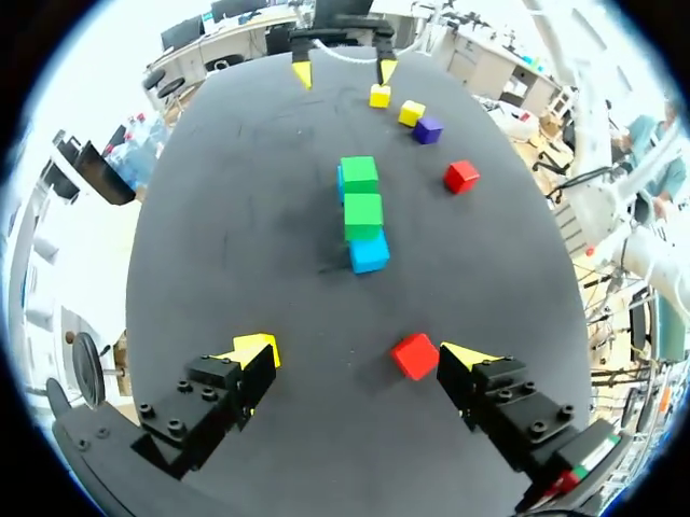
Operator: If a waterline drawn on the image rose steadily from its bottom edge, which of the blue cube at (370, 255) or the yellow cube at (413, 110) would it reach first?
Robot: the blue cube
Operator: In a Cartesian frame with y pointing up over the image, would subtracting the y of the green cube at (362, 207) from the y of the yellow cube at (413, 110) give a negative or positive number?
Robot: positive
